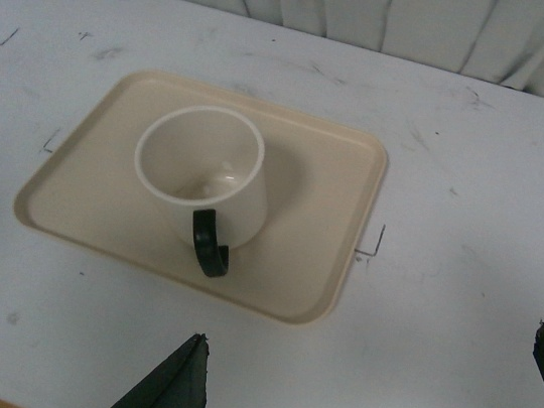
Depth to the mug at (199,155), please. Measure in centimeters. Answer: About 36.2 cm
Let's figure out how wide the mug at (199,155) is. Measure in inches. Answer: About 3.6 in
